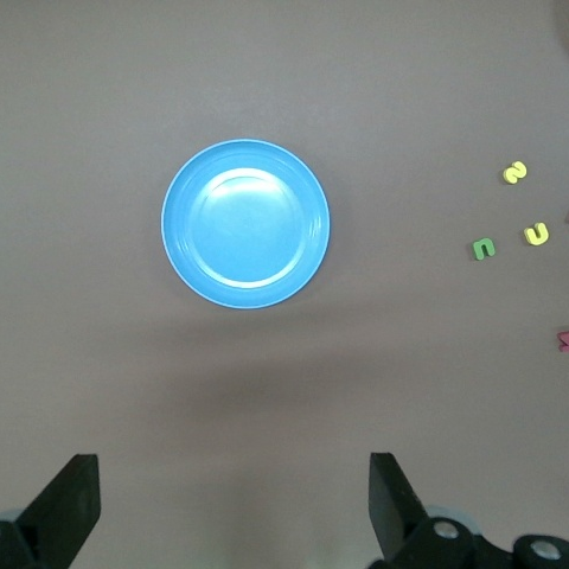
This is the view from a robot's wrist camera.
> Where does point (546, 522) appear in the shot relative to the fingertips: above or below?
below
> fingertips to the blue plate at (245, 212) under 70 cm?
yes
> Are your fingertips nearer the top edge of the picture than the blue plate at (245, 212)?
no
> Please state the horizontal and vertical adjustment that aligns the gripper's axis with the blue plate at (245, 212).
1.3 cm to the left, 12.0 cm up
